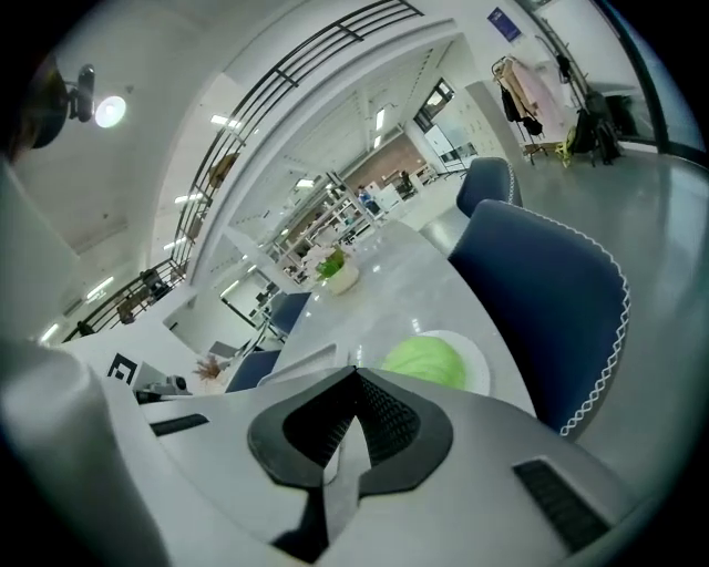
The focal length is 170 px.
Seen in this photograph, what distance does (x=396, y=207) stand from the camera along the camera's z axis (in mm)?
4799

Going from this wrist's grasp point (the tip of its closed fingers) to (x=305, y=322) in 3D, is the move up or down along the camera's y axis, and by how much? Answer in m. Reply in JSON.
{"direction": "down", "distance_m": 0.101}

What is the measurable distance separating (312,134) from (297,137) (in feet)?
2.288

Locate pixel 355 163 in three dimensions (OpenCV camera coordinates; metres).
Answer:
(-0.055, -4.141, 4.856)

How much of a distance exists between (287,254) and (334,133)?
111.81 inches

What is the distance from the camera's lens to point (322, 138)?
281.9 cm

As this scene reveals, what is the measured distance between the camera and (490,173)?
364 millimetres

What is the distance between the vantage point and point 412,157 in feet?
15.327

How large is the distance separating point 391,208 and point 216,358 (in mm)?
5286

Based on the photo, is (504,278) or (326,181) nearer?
(504,278)

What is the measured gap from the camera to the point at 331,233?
2656 millimetres

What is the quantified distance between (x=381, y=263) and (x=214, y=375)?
1436 mm

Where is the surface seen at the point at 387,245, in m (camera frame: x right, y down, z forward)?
(0.126, -0.172, 0.675)

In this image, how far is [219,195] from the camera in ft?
7.096

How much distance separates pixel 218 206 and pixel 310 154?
2.234 meters

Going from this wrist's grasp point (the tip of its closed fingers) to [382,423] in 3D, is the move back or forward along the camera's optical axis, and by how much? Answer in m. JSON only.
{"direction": "back", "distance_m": 0.031}

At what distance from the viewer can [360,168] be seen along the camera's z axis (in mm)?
4958

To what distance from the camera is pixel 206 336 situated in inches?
140.80

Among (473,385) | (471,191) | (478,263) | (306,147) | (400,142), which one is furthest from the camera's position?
(400,142)

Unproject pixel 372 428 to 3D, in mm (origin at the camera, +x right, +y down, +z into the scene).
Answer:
(10, 87, 84)

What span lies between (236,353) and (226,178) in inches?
105.59

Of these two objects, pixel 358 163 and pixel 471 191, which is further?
pixel 358 163

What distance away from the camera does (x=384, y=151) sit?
459.8 centimetres

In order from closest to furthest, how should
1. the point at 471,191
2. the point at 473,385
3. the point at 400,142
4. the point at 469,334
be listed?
the point at 473,385 < the point at 469,334 < the point at 471,191 < the point at 400,142

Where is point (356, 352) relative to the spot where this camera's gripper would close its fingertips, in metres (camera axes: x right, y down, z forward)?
(0.006, 0.083, 0.223)

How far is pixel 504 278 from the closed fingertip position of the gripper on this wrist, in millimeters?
279

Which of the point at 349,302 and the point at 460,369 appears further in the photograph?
the point at 349,302
